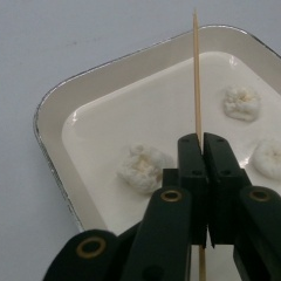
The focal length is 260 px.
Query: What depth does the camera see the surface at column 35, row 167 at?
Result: 0.146 m
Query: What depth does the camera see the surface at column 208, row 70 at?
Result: 0.174 m
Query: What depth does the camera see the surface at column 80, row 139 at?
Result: 0.151 m
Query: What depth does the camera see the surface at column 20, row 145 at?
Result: 0.154 m
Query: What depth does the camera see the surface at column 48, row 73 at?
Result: 0.184 m
